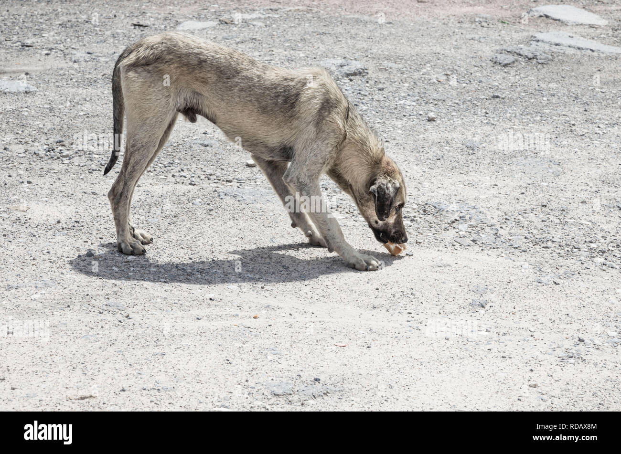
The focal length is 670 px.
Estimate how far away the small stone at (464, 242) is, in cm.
715.2
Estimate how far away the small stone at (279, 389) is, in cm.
437.5
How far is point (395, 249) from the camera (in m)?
6.77
